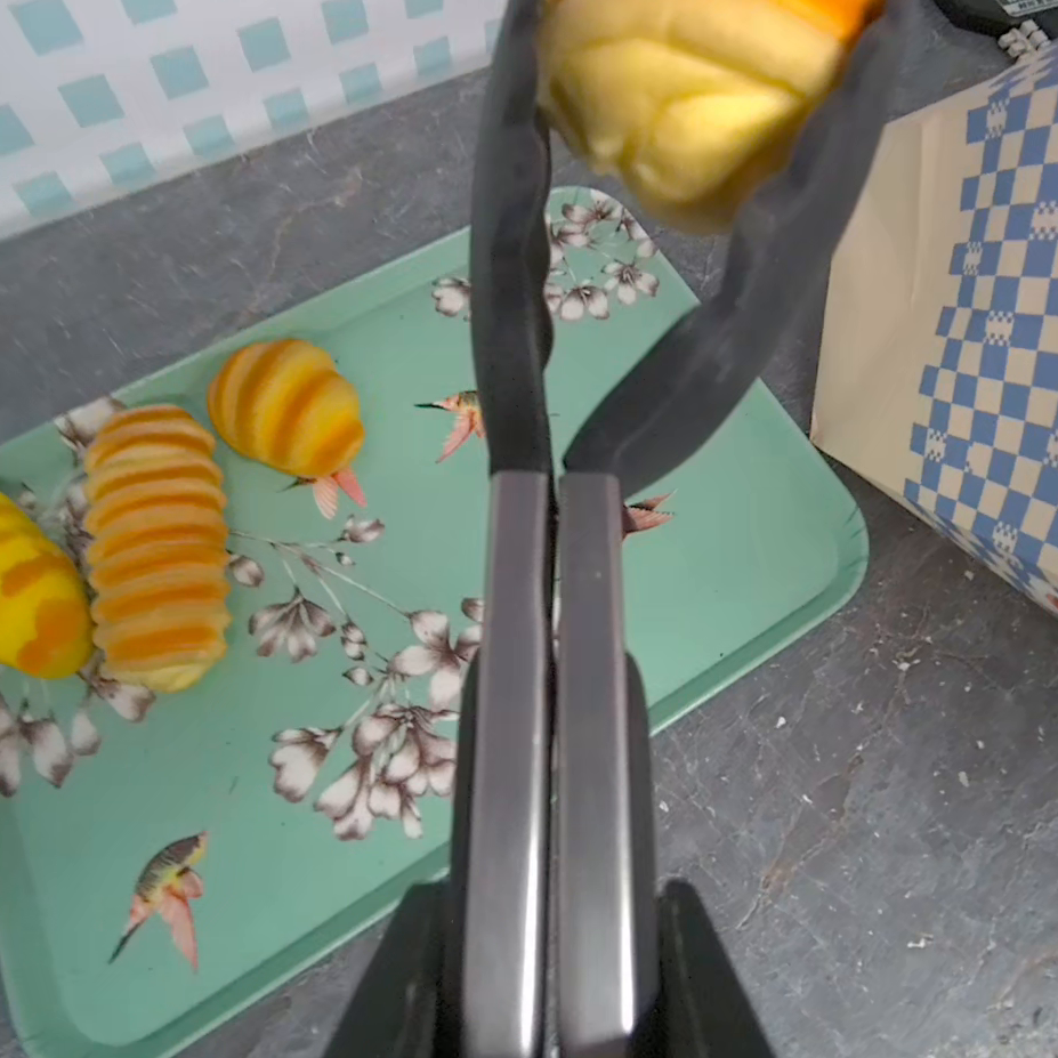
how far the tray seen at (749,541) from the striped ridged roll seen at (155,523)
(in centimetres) 30.8 cm
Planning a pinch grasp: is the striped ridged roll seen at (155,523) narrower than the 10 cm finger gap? Yep
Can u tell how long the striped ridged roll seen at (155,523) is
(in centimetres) 14.4 cm
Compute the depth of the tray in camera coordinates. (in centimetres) 41.9 cm
